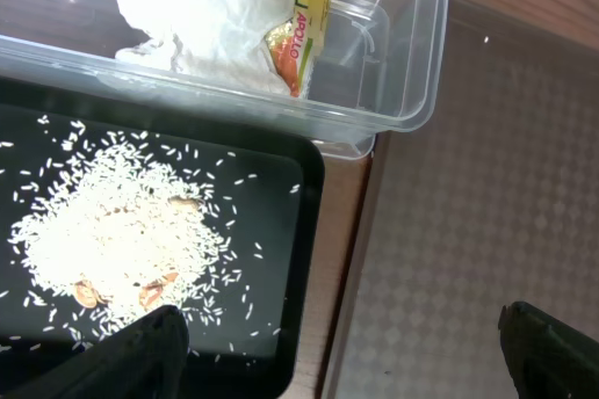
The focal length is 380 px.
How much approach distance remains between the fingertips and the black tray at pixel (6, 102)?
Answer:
19.3 cm.
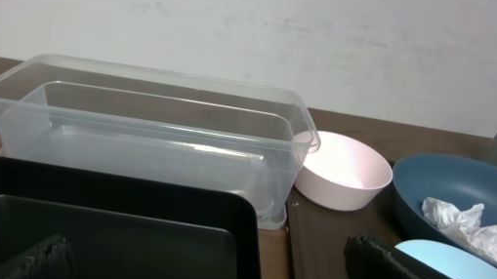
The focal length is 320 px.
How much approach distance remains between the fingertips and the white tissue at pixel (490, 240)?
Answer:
15.0 cm.
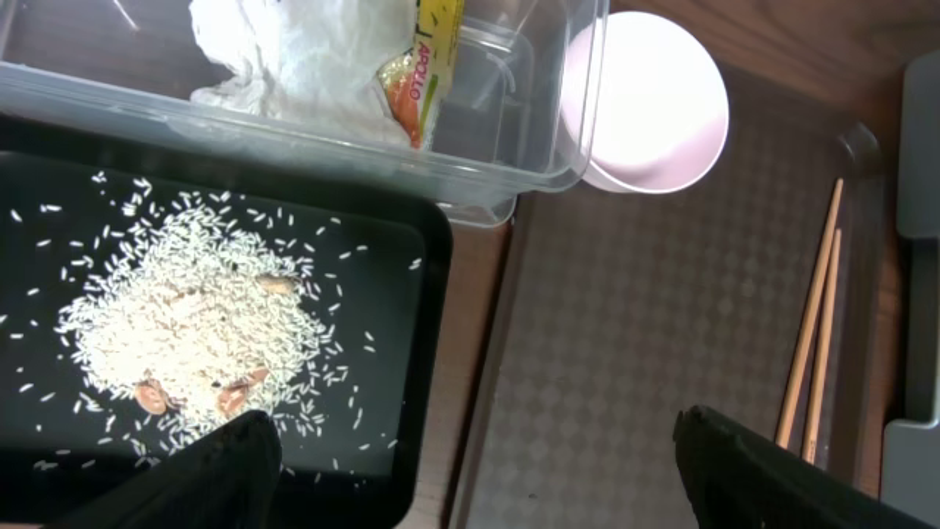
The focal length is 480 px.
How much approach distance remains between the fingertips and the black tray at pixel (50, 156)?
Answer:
19.4 cm.
